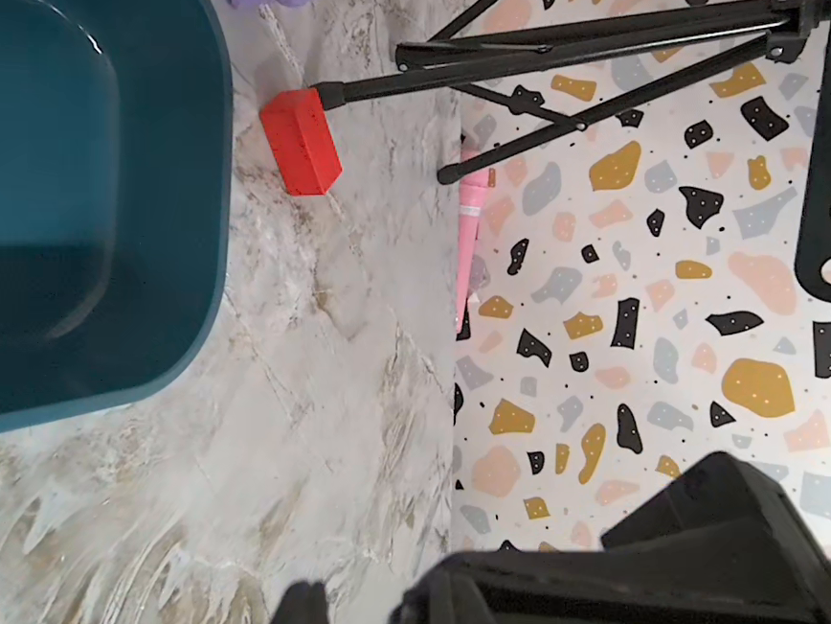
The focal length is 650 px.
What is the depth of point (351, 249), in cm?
49.8
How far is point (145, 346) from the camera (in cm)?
26.2
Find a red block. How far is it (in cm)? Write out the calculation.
Location: (296, 125)
Edge pixels: (284, 92), (318, 194)
Size in the image = sqrt((318 - 284)^2 + (194 - 92)^2) = 108 px
Actual size: about 6.3 cm
Distance = focal length * actual size / size in the image = 650 * 6.3 / 108 = 37.9 cm
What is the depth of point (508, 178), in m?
0.744
